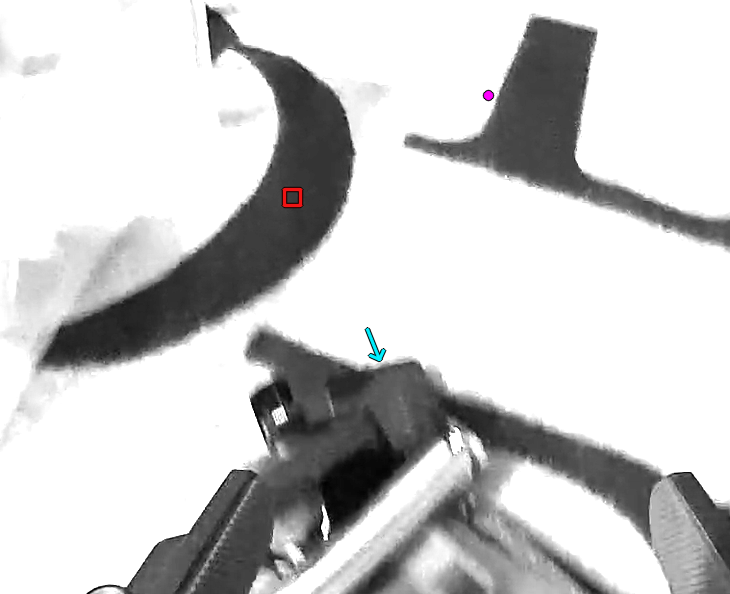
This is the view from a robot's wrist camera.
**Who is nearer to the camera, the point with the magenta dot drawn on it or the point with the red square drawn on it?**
The point with the red square drawn on it.

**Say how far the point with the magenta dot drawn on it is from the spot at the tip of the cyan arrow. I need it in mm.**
150 mm.

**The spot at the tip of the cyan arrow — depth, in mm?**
177 mm.

